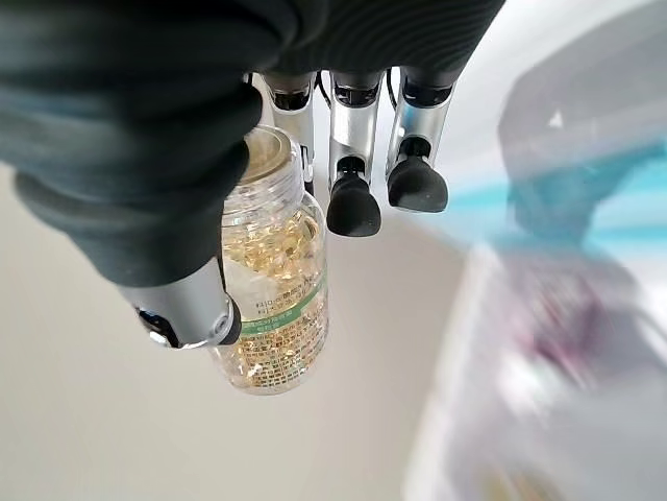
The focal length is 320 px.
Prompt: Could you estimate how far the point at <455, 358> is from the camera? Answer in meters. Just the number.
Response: 0.484

